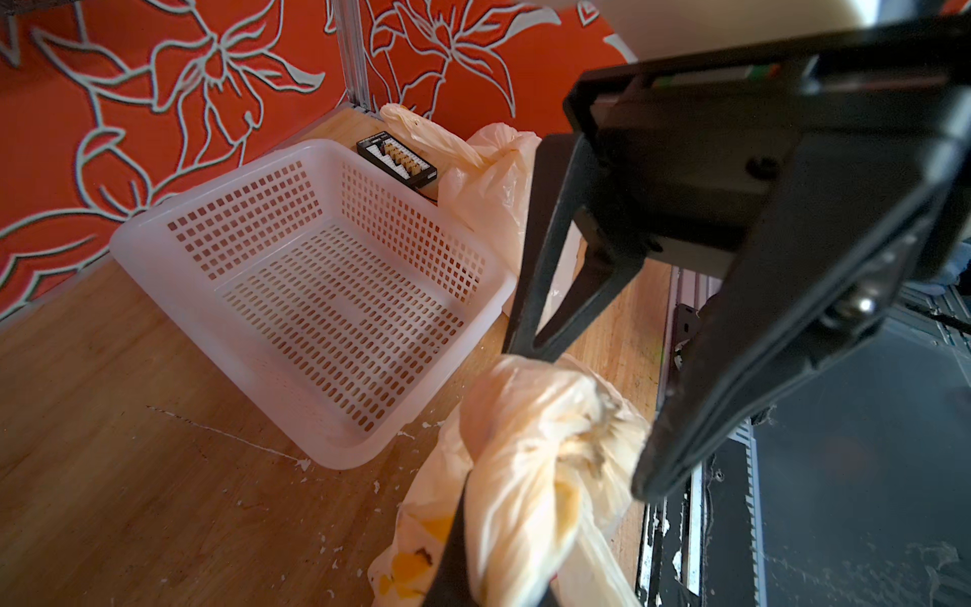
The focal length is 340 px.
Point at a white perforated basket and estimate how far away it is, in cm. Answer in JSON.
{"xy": [328, 285], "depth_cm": 45.8}
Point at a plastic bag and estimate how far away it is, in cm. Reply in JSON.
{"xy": [537, 527], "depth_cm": 7.1}
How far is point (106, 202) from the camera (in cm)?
43.7
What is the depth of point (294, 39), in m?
0.592
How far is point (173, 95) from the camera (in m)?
0.460
